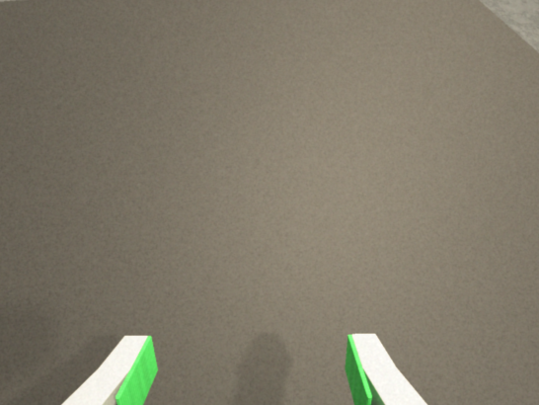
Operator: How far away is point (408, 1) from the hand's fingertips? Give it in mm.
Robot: roughly 399 mm
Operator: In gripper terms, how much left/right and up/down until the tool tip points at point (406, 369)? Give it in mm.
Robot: Adjust 76 mm right and 40 mm down.
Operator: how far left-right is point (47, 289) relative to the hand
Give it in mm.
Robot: It's 111 mm left.
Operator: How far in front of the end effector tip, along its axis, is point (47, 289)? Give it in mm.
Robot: About 53 mm.
